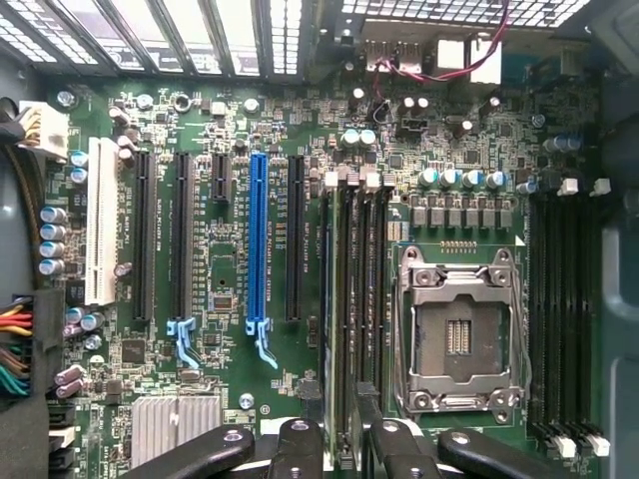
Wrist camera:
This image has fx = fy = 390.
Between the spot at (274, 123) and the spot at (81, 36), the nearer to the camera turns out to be the spot at (81, 36).
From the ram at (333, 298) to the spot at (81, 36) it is 17.2 centimetres.
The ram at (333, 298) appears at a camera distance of 20.4 centimetres.
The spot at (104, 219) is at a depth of 20.3 centimetres.
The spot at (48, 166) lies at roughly 21.2 centimetres from the camera.
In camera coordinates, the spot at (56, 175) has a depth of 21.2 centimetres.
